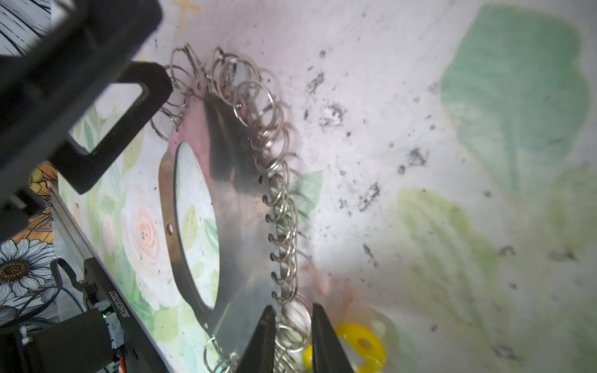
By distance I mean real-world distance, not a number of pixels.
(1) Next, the distance between the spot at pixel (323,63) and the spot at pixel (396,299). Tell me briefly.
Solution: Close to 3.8 inches.
(2) What distance is there between the spot at pixel (406,117) and the spot at pixel (512,246)? Tell me briefly.
Solution: That's roughly 2.0 inches.
(3) The spot at pixel (115,351) or the spot at pixel (406,117): which one is nearer the camera? Tell me briefly.
Solution: Should be the spot at pixel (406,117).
(4) Camera distance of the spot at pixel (314,136)? Tell me briefly.
Solution: Roughly 3.8 inches from the viewpoint.
(5) For this image, determine the depth of the spot at pixel (323,63). Tell me briefly.
Solution: Roughly 3.6 inches.
(6) Estimate the distance that separates the spot at pixel (390,145) and the spot at pixel (314,136). Tell me briefly.
Solution: Around 1.3 inches.
(7) Distance of the spot at pixel (512,246) from the lens? Tell me briefly.
Solution: It's 2.5 inches away.
(8) Is the camera more than 2.1 inches away from the spot at pixel (390,145)? True or false?
Solution: True.
